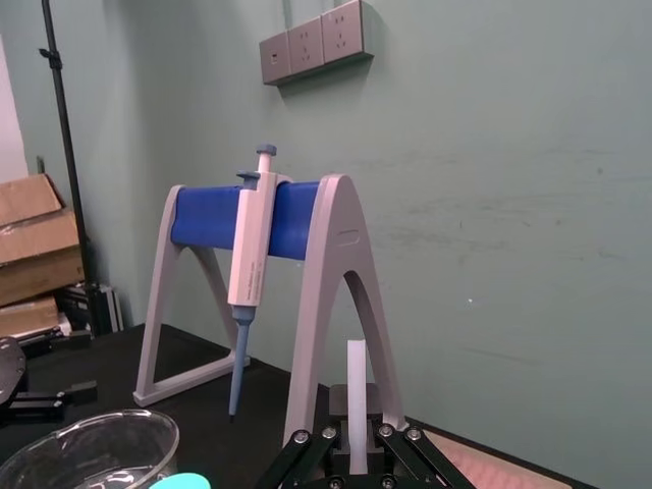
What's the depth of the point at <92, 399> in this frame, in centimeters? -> 34.4 cm
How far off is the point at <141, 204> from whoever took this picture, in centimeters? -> 136.0 cm
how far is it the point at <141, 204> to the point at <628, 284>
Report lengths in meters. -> 1.347 m
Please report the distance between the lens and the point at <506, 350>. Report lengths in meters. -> 0.646 m
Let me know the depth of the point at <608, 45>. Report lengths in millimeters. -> 500 mm
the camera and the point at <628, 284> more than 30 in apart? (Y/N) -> N
